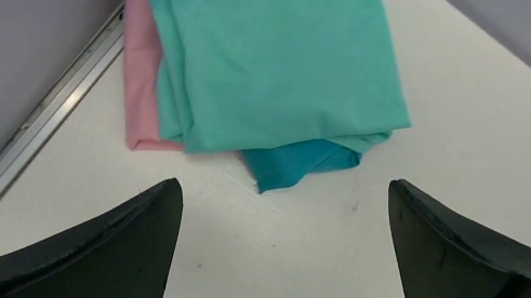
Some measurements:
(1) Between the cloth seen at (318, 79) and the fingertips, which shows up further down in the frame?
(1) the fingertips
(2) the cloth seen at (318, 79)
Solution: 1
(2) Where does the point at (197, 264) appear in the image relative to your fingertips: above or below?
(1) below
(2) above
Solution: 1
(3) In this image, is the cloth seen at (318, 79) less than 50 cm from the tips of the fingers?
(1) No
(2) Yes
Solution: 2
